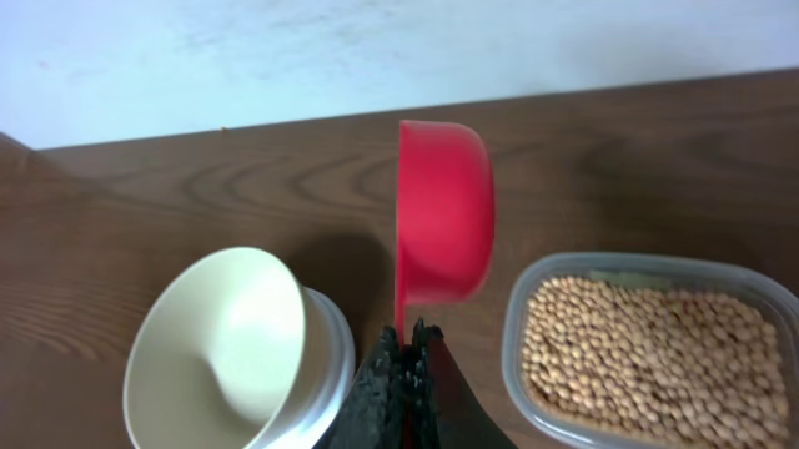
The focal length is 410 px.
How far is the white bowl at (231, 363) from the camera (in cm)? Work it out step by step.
Physical size ~ 18.2 cm
Opposite edges: (132, 348), (351, 348)
Size in the image = 351 - 132 = 219 px
Distance = focal length * physical size / size in the image = 410 * 18.2 / 219 = 34.1 cm
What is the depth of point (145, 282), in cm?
52.3
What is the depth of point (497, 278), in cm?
35.9
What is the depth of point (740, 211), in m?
0.314
